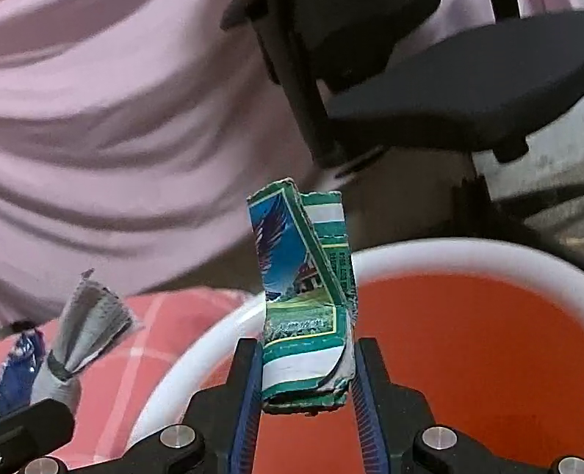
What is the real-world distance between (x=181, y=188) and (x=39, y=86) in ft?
1.445

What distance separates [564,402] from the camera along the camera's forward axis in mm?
208

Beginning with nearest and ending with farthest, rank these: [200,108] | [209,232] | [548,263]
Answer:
[548,263] < [200,108] < [209,232]

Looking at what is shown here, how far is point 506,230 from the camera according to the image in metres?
0.763

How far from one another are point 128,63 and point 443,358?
0.911m

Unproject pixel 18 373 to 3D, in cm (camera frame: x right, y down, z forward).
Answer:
(-22.9, 11.4, 31.5)

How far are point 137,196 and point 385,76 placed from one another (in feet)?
2.102

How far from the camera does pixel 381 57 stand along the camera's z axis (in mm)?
872

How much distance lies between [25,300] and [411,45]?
1.178 metres

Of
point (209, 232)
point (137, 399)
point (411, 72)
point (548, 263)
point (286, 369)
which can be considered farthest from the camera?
point (209, 232)

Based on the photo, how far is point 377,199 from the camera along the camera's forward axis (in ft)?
3.765

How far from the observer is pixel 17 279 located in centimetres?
105.0

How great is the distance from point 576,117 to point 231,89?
0.941 m

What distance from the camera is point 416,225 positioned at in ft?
3.857

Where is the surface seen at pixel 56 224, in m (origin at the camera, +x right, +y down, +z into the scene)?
(-0.598, -0.032, 1.040)

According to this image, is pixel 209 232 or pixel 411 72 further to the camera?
pixel 209 232

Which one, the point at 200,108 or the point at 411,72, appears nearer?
the point at 411,72

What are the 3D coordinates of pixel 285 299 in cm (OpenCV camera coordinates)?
(-0.2, 1.7, 12.3)

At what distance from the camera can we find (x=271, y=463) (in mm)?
299

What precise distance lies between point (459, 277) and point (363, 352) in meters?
0.196

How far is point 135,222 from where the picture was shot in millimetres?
1049

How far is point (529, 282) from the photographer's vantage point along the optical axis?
0.778 feet

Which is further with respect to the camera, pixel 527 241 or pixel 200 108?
pixel 200 108
